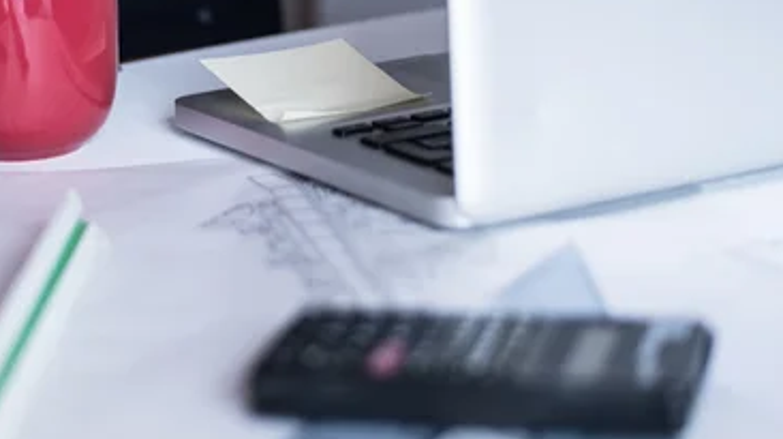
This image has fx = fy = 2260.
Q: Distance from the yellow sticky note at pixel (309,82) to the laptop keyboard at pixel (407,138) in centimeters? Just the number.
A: 8.8
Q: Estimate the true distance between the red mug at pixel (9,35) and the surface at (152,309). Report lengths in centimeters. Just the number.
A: 18.3
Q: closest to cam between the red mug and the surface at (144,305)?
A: surface at (144,305)
